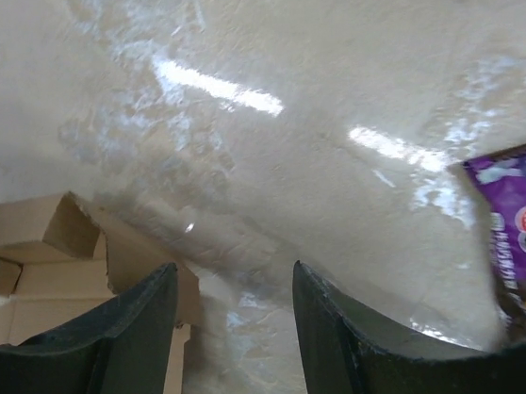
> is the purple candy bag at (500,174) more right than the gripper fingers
yep
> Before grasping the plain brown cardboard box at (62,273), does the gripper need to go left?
yep
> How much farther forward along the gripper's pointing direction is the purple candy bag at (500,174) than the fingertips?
Around 28 millimetres forward.
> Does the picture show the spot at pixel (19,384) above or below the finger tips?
The spot at pixel (19,384) appears below the finger tips in the picture.
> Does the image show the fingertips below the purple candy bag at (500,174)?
Yep.
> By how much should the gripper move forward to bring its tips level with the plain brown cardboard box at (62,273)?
Around 51 millimetres to go.
